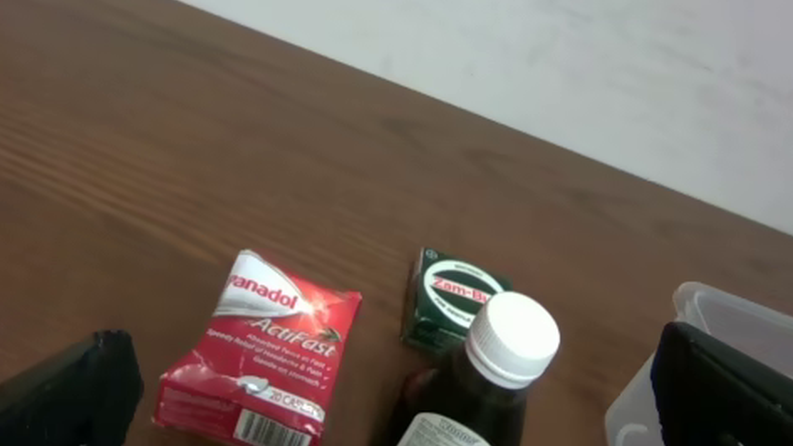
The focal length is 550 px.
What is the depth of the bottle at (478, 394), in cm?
20.6
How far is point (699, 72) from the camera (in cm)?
57.1
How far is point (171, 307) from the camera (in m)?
0.288
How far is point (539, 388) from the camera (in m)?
0.324
